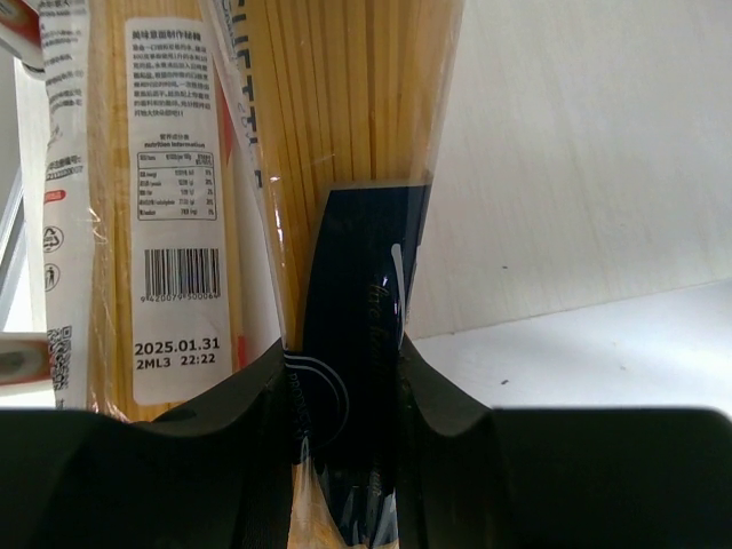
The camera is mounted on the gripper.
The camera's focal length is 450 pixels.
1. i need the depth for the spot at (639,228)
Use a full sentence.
The z-distance from the camera to the spot at (639,228) is 0.183 meters.
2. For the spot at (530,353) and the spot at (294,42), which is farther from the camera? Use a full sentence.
Of the spot at (530,353) and the spot at (294,42), the more remote from the camera is the spot at (530,353).
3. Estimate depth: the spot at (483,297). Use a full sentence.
Along the camera's viewing axis, the spot at (483,297) is 0.187 meters out.
